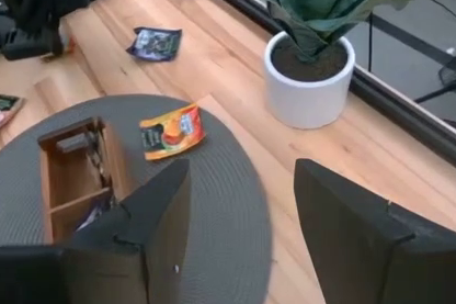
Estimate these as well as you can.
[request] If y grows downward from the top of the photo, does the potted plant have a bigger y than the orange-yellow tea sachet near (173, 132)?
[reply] no
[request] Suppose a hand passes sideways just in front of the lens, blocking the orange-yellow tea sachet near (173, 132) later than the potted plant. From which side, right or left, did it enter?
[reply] right
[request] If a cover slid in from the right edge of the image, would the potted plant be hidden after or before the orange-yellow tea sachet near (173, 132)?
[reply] before
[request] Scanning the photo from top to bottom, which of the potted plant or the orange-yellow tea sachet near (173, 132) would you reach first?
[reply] the potted plant
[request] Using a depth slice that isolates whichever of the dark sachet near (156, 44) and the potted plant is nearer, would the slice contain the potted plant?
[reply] yes
